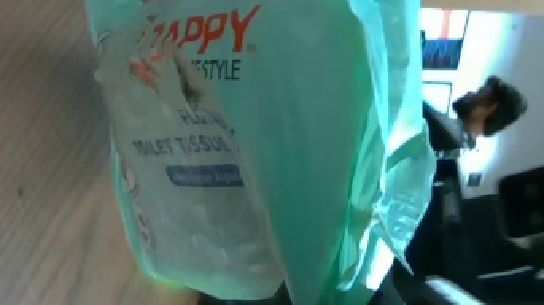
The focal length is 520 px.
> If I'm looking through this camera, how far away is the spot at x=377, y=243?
I'd say 7.9 centimeters.
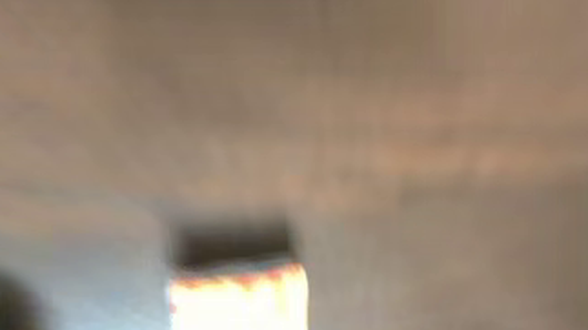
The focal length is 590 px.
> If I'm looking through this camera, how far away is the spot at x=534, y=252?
I'd say 29.2 centimeters.
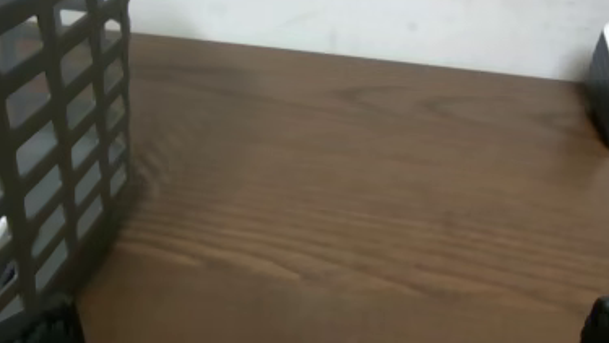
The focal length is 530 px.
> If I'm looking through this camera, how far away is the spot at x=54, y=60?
I'd say 23.2 centimeters.
